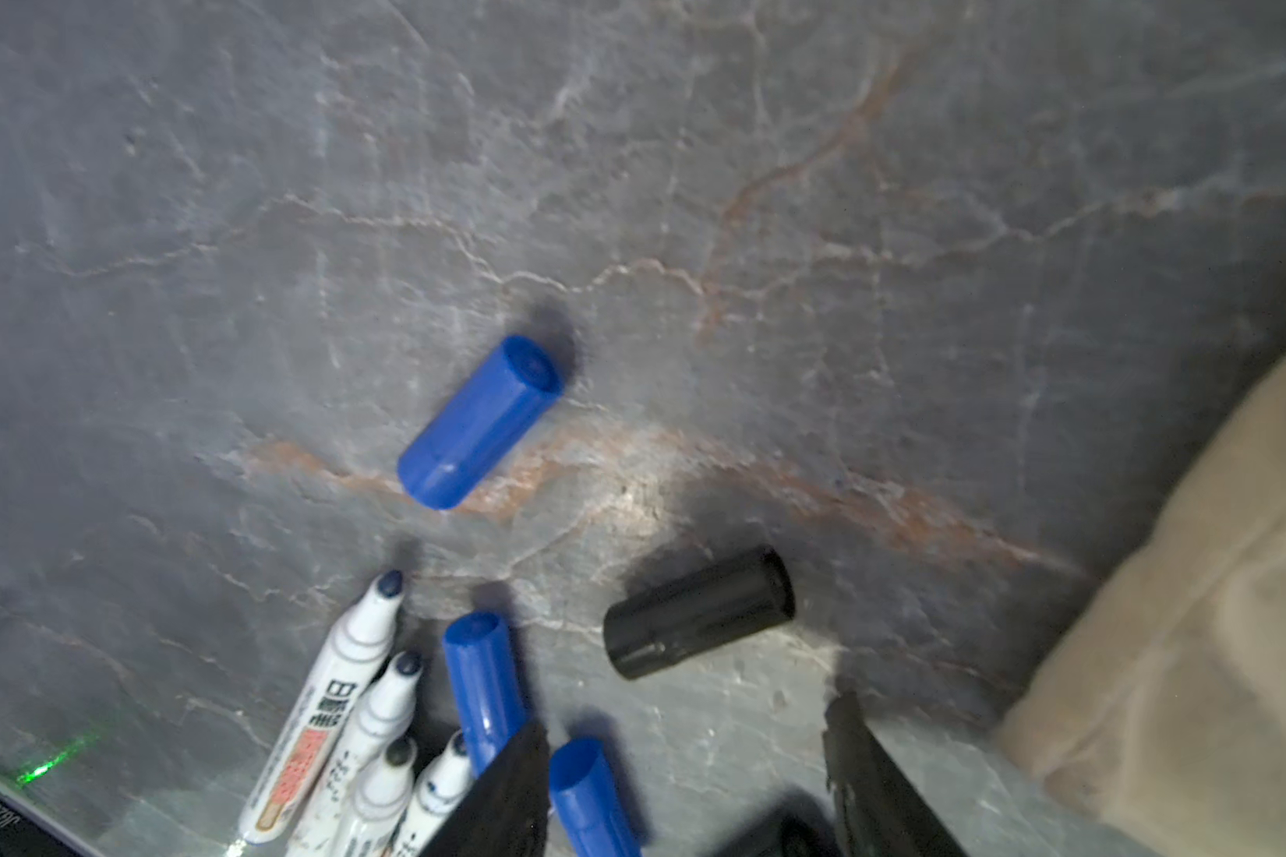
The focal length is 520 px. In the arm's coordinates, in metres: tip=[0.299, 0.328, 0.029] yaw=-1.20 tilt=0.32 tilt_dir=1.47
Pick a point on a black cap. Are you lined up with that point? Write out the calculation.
Black cap: at (726, 601)
Going straight down, the gripper lands at: (707, 683)
Gap right in the image ≈ 0.006 m
Gap up in the image ≈ 0.027 m
Image right, in the arm's axes = (cos(yaw), sin(yaw)) = (cos(-1.20), sin(-1.20)) = (0.362, -0.932)
Image up, in the arm's axes = (-sin(yaw), cos(yaw)) = (0.932, 0.362)
Move = gap right · image right + gap up · image up = 0.006 · (0.362, -0.932) + 0.027 · (0.932, 0.362) = (0.027, 0.004) m
New position = tip + move = (0.299, 0.328) + (0.027, 0.004) = (0.326, 0.332) m
Distance to move = √(0.027² + 0.004²) = 0.027 m
Lined up (within 0.02 m)? 0.027 ≥ 0.02, so no
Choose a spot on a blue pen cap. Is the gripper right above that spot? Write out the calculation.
Blue pen cap: at (513, 386)
Going straight down, the gripper lands at: (707, 683)
Gap right in the image ≈ -0.029 m
Gap up in the image ≈ 0.060 m
Image right, in the arm's axes = (cos(yaw), sin(yaw)) = (cos(-1.20), sin(-1.20)) = (0.362, -0.932)
Image up, in the arm's axes = (-sin(yaw), cos(yaw)) = (0.932, 0.362)
Move = gap right · image right + gap up · image up = -0.029 · (0.362, -0.932) + 0.060 · (0.932, 0.362) = (0.045, 0.049) m
New position = tip + move = (0.299, 0.328) + (0.045, 0.049) = (0.344, 0.377) m
Distance to move = √(0.045² + 0.049²) = 0.067 m
Lined up (within 0.02 m)? 0.067 ≥ 0.02, so no
